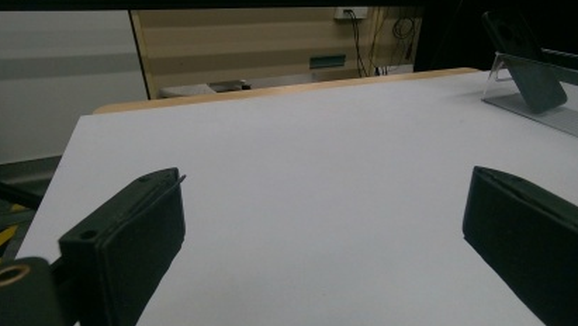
### Quick one: depth of the point at (356,41)? (Unit: feet)
5.4 ft.

### What depth would a depth sensor at the camera report for the point at (165,75)? (Unit: feet)
4.5 ft.

### Range to the point at (85,200)? (Unit: feet)
0.8 ft.

### Give an estimate of the distance between the point at (356,41) and the point at (85,200). (Unit: feet)
5.3 ft.

### Between the point at (165,75) and the point at (402,66), what's the distance? (Unit: feet)
4.3 ft.

### the depth at the point at (477,129)? (Unit: feet)
1.2 ft.

